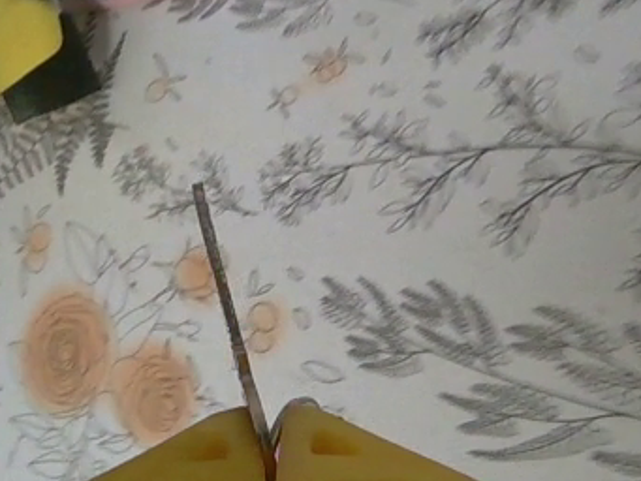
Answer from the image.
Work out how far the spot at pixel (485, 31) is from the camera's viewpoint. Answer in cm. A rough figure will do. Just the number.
19
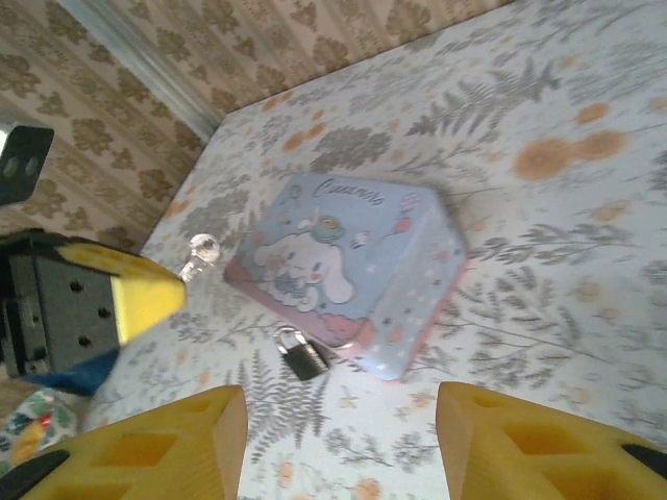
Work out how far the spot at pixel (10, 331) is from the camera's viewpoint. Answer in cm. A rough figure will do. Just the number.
19
